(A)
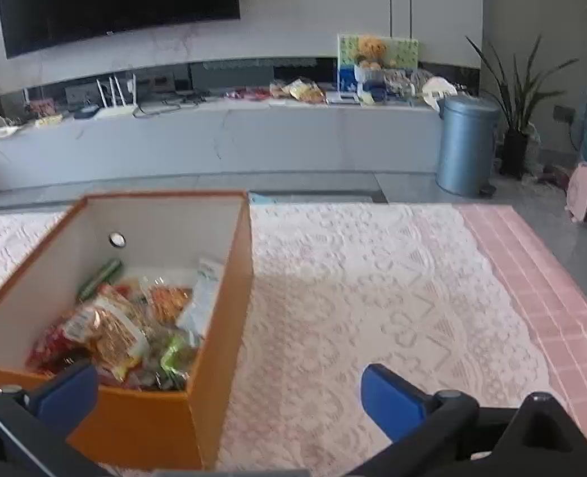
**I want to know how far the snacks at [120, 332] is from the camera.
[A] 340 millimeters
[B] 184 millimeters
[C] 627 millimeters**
A

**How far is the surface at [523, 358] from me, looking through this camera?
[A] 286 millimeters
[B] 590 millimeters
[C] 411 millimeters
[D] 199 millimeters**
C

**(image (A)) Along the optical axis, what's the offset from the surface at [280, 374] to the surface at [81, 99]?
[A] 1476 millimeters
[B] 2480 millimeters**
A

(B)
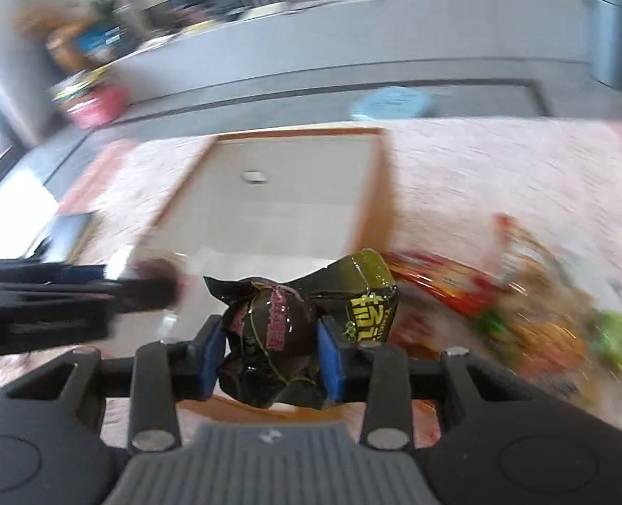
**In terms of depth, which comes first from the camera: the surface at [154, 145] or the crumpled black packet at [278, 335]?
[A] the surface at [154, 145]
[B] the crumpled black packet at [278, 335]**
B

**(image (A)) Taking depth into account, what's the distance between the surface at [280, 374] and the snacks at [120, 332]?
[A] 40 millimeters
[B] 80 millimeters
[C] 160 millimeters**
C

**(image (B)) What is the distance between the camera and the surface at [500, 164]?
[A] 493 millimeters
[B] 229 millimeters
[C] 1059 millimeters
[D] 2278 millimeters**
A

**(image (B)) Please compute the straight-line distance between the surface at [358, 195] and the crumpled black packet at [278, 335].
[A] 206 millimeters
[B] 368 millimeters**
B

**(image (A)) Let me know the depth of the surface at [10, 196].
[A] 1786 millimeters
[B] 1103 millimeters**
A

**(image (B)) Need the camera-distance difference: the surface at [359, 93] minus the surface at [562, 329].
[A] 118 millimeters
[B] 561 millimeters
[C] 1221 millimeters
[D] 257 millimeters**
C

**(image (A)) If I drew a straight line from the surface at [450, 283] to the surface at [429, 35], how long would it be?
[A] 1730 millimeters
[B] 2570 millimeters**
A

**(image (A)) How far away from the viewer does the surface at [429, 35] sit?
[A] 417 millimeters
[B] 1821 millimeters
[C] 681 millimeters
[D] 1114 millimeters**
B

